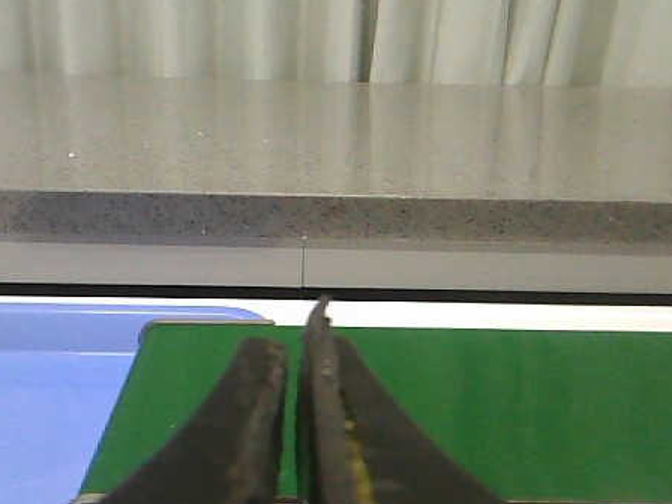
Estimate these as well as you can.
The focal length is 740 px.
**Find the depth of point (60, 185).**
About 59.1 cm from the camera.

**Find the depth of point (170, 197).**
About 58.7 cm from the camera.

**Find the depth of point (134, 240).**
About 60.3 cm from the camera.

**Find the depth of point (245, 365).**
About 10.0 cm from the camera.

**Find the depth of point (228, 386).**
About 9.4 cm from the camera.

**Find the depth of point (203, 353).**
About 41.0 cm from the camera.

